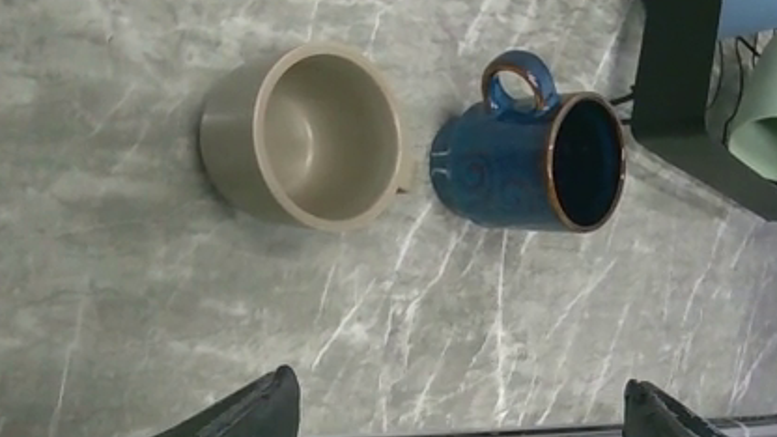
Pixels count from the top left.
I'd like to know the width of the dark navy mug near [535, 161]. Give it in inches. 3.4 in
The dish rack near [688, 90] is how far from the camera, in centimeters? 42.9 cm
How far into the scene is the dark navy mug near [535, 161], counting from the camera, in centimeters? 31.7 cm
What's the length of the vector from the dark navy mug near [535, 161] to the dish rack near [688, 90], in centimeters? 16.2 cm
